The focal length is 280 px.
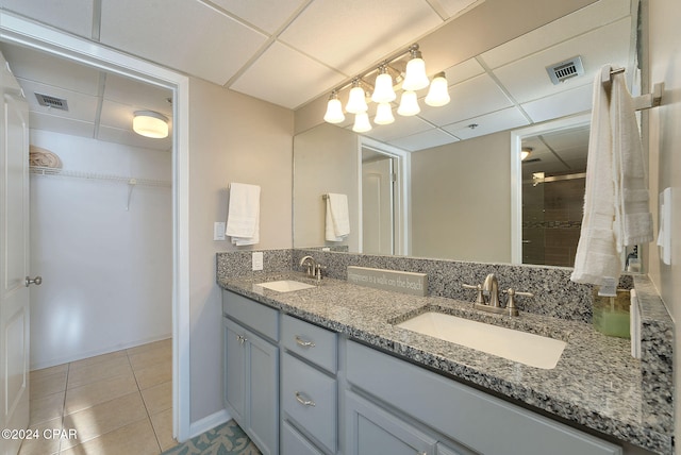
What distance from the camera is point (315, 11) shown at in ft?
3.83

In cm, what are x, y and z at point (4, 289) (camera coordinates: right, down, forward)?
(-149, 28, 122)

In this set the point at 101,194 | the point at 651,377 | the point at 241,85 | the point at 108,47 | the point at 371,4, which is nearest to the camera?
the point at 651,377

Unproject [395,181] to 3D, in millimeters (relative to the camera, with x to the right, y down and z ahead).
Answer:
(326, -275, 1634)

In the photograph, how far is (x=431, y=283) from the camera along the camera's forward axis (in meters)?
1.32

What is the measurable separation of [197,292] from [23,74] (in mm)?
1581

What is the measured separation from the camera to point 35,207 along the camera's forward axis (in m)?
2.36

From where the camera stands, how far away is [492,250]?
1188 mm

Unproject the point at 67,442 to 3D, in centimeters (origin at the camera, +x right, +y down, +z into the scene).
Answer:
(-153, 121, 154)

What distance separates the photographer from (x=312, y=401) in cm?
106

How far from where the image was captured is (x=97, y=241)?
262cm

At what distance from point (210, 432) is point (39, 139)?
2788 mm

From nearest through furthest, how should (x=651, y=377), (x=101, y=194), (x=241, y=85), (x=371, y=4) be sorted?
1. (x=651, y=377)
2. (x=371, y=4)
3. (x=241, y=85)
4. (x=101, y=194)

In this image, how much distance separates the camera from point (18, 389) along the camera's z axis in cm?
146

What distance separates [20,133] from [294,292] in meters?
1.72

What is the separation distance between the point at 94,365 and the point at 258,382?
2088 mm

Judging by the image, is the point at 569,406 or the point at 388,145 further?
the point at 388,145

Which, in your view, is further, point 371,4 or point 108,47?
point 108,47

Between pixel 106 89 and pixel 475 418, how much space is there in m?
2.49

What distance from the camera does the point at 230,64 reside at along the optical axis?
1527 mm

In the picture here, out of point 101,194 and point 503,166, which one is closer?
point 503,166

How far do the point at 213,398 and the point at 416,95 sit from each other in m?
2.12

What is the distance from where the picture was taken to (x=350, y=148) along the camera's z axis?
6.14ft
